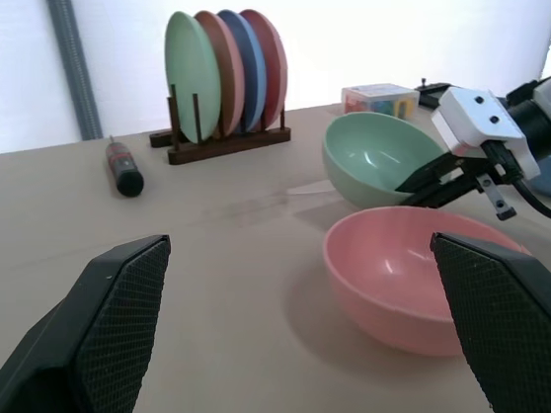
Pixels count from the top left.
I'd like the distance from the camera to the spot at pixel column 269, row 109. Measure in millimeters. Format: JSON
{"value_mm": 632}
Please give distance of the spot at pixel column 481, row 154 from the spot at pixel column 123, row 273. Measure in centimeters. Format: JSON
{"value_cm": 29.2}
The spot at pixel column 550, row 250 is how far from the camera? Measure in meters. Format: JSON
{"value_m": 0.343}
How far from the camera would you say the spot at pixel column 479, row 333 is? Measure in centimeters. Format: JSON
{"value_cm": 8.1}
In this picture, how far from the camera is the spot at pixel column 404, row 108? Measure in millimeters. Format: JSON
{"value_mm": 770}
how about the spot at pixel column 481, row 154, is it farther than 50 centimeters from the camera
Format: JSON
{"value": false}
